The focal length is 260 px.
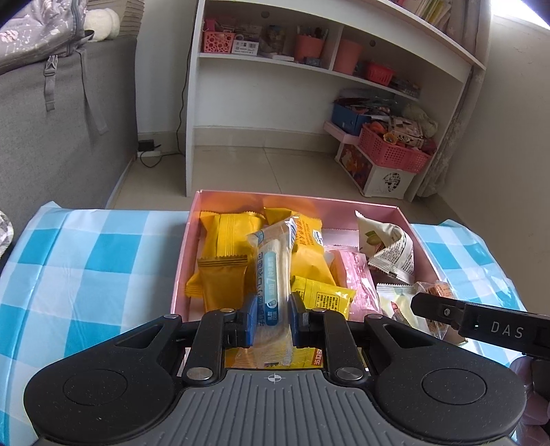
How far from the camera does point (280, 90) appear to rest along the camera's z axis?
1019 millimetres

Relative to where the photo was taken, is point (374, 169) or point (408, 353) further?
point (374, 169)

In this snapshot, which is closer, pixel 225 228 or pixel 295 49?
pixel 225 228

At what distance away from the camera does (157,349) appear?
68 mm

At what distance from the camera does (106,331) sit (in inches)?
6.96

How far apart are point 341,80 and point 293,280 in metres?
1.170

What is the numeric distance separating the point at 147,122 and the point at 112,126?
0.350 metres

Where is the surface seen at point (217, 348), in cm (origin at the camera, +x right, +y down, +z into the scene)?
(-1.8, 3.4, 7.2)

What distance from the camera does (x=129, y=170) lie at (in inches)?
33.70

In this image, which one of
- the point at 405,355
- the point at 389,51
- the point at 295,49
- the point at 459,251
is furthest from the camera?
the point at 389,51

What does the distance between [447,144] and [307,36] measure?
724 millimetres

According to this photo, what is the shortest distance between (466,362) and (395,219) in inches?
11.03

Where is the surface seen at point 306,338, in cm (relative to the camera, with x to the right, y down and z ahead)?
(1.3, 4.1, 9.9)

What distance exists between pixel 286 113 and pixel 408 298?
1.093 m

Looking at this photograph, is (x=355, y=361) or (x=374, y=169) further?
(x=374, y=169)

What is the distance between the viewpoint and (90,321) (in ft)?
0.582

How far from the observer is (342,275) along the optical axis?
0.767 ft

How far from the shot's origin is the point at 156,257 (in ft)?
0.804

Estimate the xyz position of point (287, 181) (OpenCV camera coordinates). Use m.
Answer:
(0.045, -0.224, 1.016)

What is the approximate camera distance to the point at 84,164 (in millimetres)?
470

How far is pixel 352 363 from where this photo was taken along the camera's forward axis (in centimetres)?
6.4

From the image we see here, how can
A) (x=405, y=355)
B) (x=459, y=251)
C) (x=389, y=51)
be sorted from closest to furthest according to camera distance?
(x=405, y=355)
(x=459, y=251)
(x=389, y=51)

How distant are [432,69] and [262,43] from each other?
2.457ft
